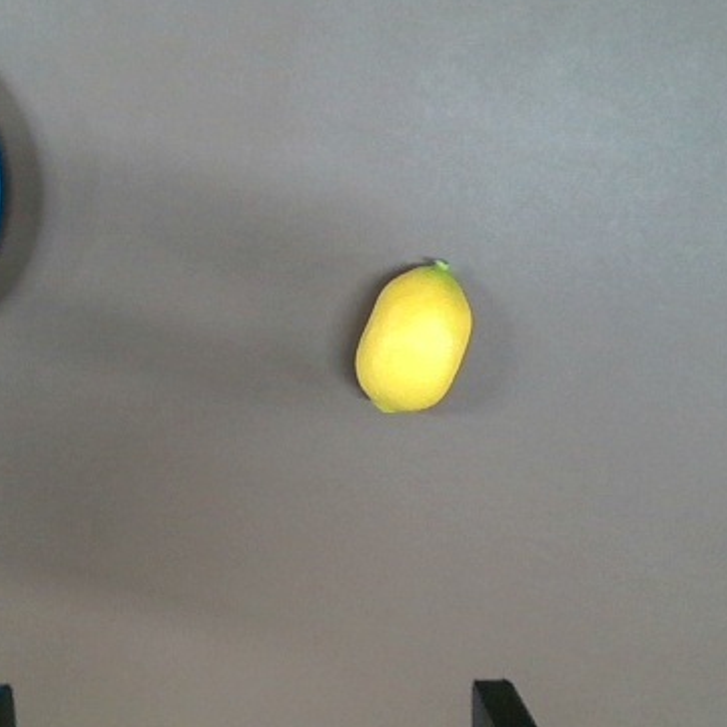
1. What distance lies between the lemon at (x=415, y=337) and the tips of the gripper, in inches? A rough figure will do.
11 inches.
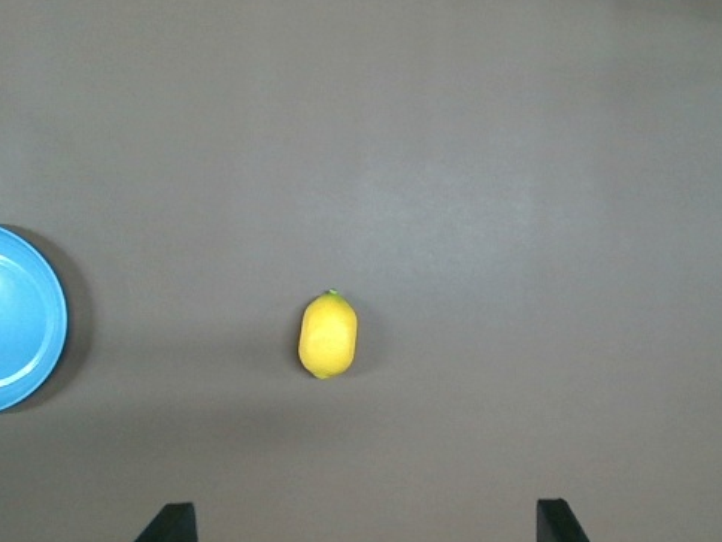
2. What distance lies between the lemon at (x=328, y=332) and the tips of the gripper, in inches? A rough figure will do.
17 inches.
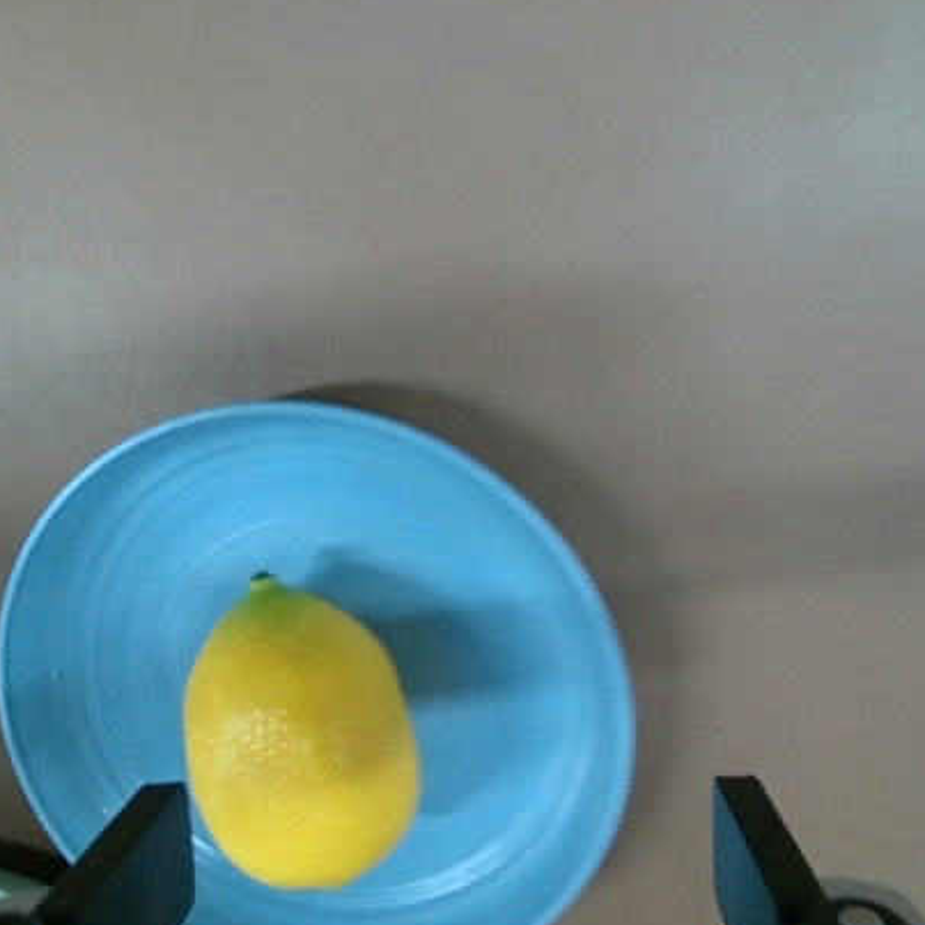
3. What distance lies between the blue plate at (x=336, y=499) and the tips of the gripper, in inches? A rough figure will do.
5 inches.
